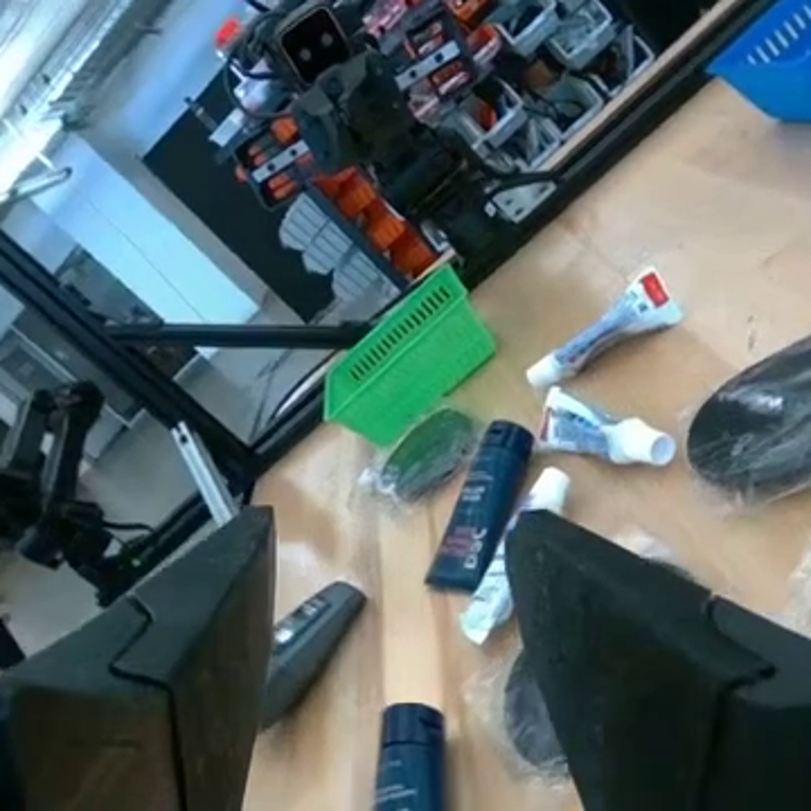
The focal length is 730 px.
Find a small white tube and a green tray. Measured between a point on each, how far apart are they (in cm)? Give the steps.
Small white tube: pixel (643, 312), depth ~ 42.5 cm
Green tray: pixel (429, 345), depth ~ 57.4 cm
Gap across the image ~ 10.4 cm
Depth gap = 57.4 - 42.5 = 14.9 cm
Distance = sqrt(gap across the image**2 + depth gap**2) = sqrt(10.4**2 + 14.9**2) = 18.2 cm
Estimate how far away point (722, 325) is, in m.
0.386
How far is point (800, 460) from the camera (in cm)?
27.6
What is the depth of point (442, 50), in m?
0.512
